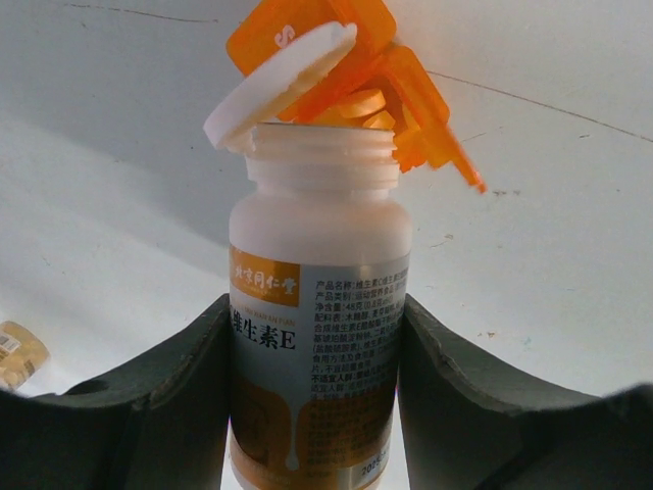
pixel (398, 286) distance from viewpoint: 5 inches
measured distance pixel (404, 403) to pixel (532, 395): 2 inches
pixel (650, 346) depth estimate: 6 inches
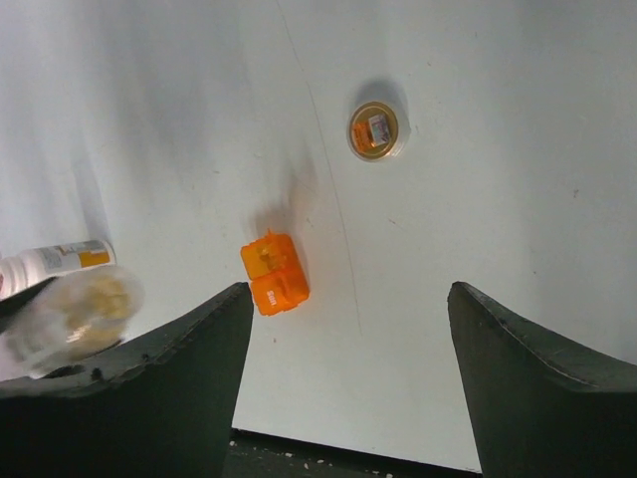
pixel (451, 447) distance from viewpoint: 11 inches
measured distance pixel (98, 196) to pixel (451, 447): 18 inches
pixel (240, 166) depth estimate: 14 inches
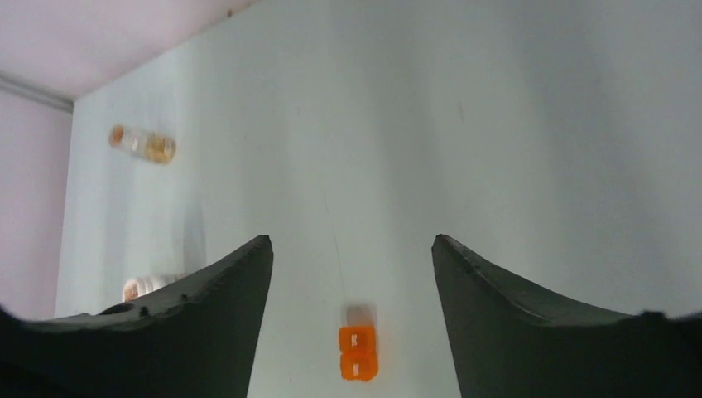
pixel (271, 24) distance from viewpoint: 24 inches
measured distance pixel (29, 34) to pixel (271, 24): 19 inches
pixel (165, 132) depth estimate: 26 inches
